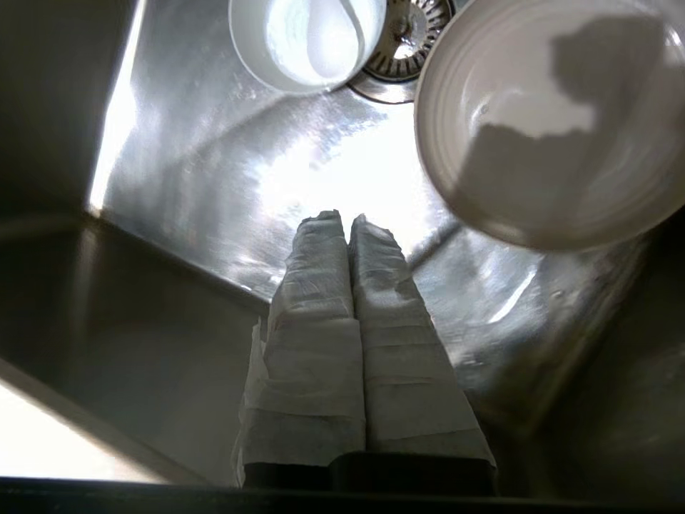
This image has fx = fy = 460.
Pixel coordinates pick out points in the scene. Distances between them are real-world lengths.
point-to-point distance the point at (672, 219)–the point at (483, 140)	14 centimeters
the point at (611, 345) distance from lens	34 centimeters
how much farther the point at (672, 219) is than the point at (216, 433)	6 centimeters
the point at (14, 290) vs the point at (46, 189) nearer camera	The point at (14, 290)
